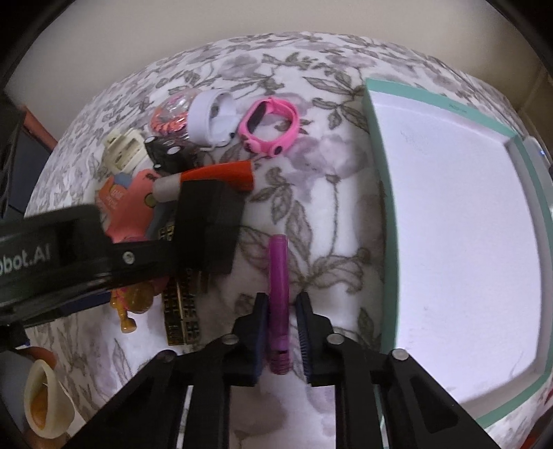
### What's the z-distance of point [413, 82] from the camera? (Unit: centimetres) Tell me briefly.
Point [413, 82] lies at roughly 18 centimetres from the camera.

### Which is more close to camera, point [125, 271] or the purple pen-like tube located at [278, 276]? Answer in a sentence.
For point [125, 271] versus the purple pen-like tube located at [278, 276], closer to the camera is point [125, 271].

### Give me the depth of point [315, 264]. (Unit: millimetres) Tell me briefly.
The distance from the camera to point [315, 264] is 131 millimetres.

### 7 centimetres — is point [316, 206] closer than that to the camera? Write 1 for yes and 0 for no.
0

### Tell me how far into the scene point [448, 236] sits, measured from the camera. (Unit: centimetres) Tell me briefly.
From the lens, point [448, 236] is about 12 centimetres away.

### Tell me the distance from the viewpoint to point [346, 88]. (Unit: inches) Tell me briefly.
The camera is separated from point [346, 88] by 7 inches.

